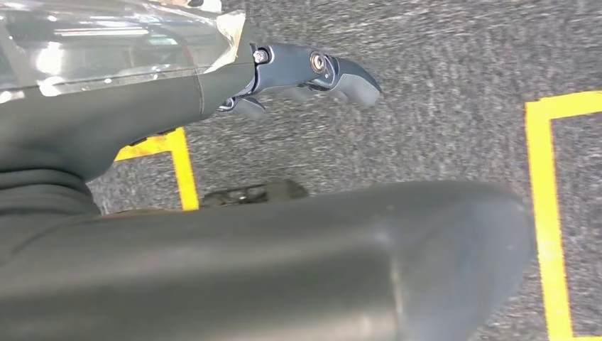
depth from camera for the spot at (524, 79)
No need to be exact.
13 inches from the camera.
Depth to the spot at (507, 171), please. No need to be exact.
13 inches or so.
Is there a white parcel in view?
no
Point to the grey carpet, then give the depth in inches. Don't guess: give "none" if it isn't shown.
(440, 92), 13 inches
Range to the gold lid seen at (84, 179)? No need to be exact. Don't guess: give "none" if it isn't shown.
none
